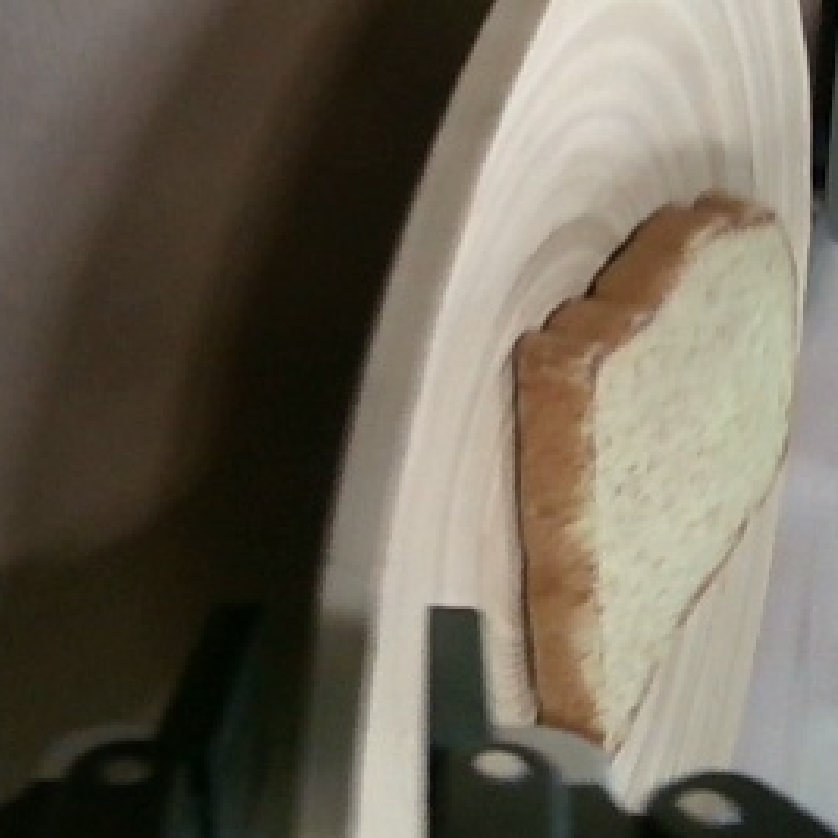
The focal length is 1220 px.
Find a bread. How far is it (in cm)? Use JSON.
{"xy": [657, 378], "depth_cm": 28.5}
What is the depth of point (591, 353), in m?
0.256
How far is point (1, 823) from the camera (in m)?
0.116
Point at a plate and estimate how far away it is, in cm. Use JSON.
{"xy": [638, 70], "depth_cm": 28.0}
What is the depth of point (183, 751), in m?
0.123
